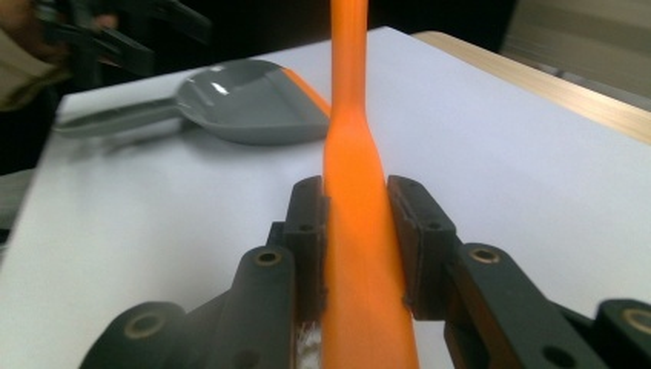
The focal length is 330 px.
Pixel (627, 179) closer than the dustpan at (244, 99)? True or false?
True.
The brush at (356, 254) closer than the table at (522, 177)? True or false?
True.
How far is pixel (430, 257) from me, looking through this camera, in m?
0.074 meters.
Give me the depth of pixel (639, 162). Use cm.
26.6 centimeters.
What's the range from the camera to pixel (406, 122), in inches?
13.3 inches.
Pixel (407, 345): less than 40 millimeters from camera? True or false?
False.
